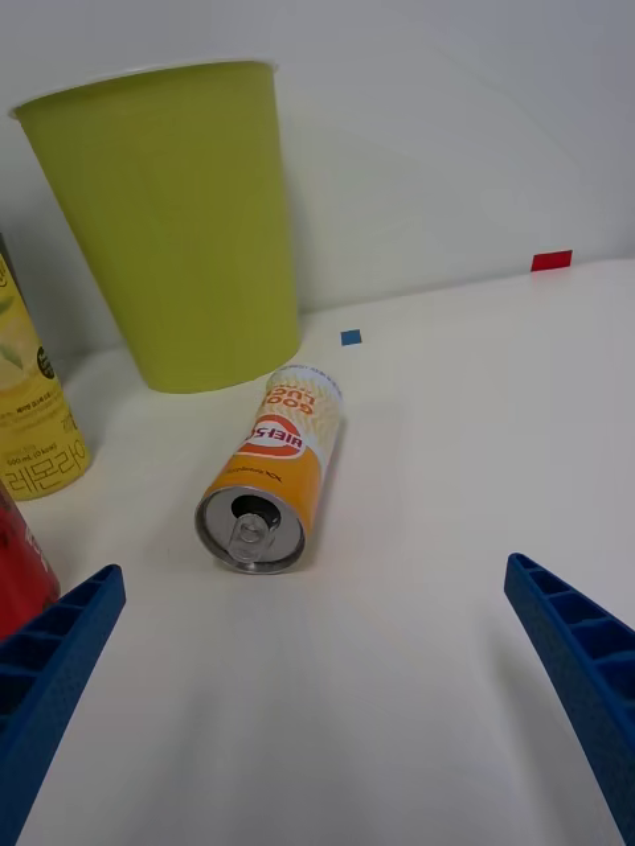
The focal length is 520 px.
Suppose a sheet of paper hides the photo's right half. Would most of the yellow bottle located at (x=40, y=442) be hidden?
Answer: no
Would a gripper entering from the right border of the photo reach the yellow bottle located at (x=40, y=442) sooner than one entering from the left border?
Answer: no
